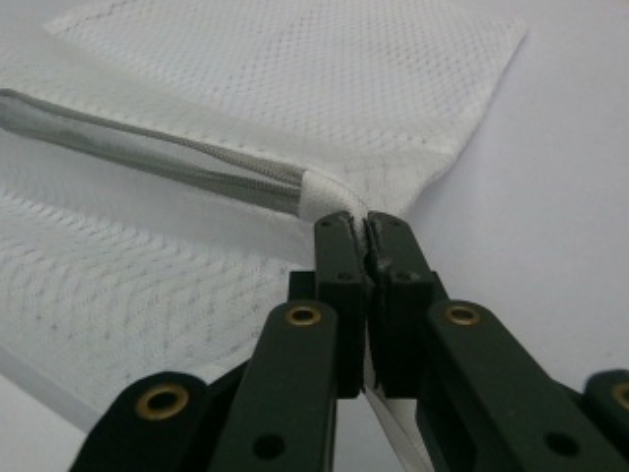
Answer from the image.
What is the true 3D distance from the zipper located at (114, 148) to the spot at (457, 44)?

About 0.22 m

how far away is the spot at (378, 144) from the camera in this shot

About 0.21 m

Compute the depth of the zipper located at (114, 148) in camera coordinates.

About 0.20 m

